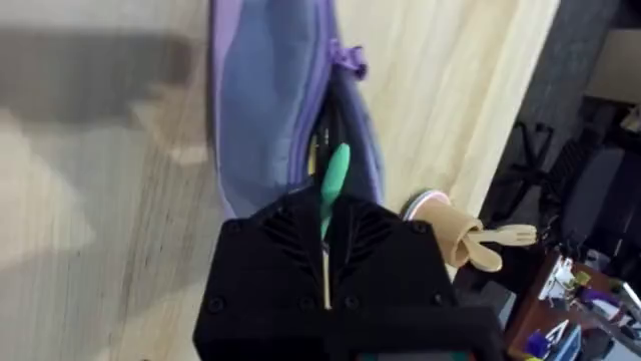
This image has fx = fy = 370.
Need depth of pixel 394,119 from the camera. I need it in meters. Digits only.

0.4

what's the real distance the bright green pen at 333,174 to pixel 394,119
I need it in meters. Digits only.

0.2

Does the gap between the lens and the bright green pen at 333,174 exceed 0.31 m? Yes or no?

no

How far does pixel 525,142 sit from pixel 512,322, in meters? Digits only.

1.4

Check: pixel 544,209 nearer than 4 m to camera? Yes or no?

yes

